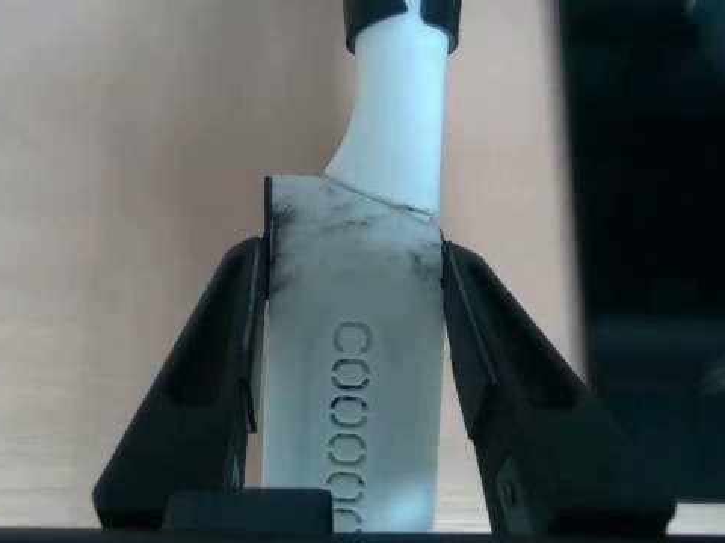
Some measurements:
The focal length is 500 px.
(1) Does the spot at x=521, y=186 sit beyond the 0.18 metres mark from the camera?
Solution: yes
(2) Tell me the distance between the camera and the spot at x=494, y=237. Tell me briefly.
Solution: Somewhere near 0.259 metres.
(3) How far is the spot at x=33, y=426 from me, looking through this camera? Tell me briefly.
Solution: 0.212 metres, roughly.
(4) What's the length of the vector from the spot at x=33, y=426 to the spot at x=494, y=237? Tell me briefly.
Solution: Roughly 0.240 metres in a straight line.
